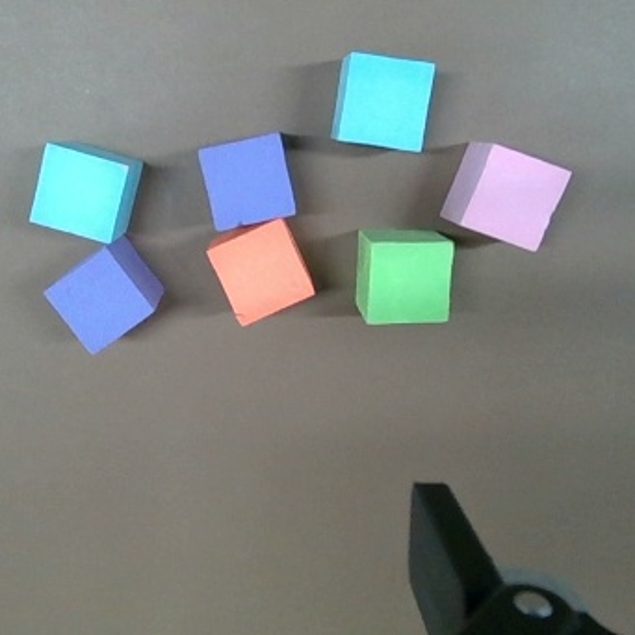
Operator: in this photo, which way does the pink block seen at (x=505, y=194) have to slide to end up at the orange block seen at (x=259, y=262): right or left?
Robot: left
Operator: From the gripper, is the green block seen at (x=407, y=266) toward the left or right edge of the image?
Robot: right
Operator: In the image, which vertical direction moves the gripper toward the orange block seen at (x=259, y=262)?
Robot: up
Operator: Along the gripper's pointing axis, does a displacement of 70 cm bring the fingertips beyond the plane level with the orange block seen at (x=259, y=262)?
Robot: yes
